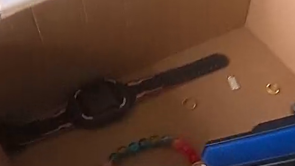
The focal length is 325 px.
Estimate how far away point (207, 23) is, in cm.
31.6
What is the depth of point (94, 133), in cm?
27.2
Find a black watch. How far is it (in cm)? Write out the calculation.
Pixel: (100, 106)
Edge pixels: (105, 78), (121, 119)
Apparent size = sqrt((121 - 105)^2 + (119 - 78)^2) = 44 px
Physical size: about 4.0 cm
Depth = focal length * physical size / apparent size = 325 * 4.0 / 44 = 29.5 cm
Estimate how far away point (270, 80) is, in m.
0.31
